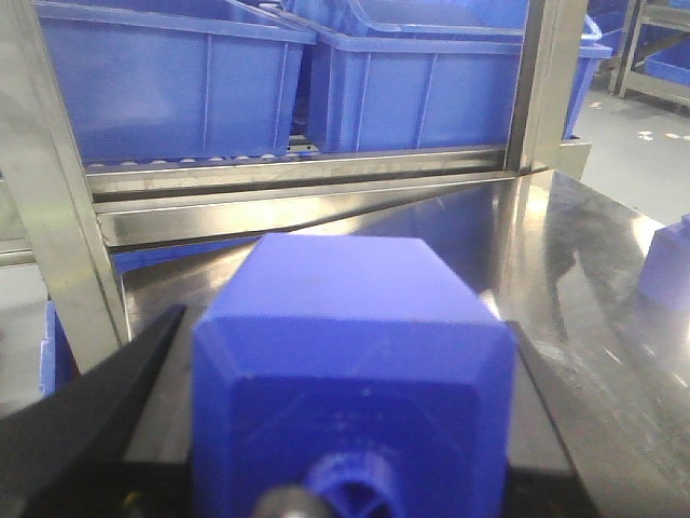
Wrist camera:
[request] Compute the depth of the point at (362, 408) in camera coordinates.
Options: 0.07 metres | 0.13 metres | 0.26 metres
[reply] 0.07 metres
[request] Okay, the point at (429, 201) versus the point at (185, 398): which one's closer to the camera?
Options: the point at (429, 201) | the point at (185, 398)
[reply] the point at (185, 398)
[request] Work out how far the point at (563, 409) is from the camera's viewpoint.
Options: 0.09 metres | 0.03 metres | 0.05 metres
[reply] 0.09 metres
[request] Less than 0.093 metres between the lens and the point at (238, 421)?
Options: No | Yes
[reply] Yes
[request] Judging from the image, how far is the point at (248, 242) from the point at (429, 201)?
Options: 0.25 metres | 0.39 metres
[reply] 0.25 metres
[request] Say the depth of the point at (248, 242).
Options: 0.63 metres | 0.37 metres
[reply] 0.63 metres
